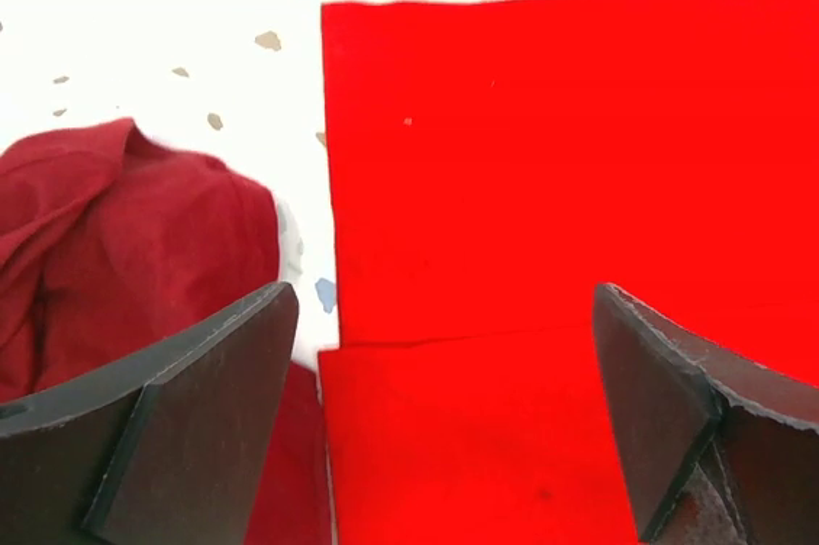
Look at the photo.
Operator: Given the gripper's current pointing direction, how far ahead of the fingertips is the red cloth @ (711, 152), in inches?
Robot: 6.5 inches ahead.
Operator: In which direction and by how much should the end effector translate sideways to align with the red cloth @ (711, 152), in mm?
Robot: 152 millimetres right, roughly.
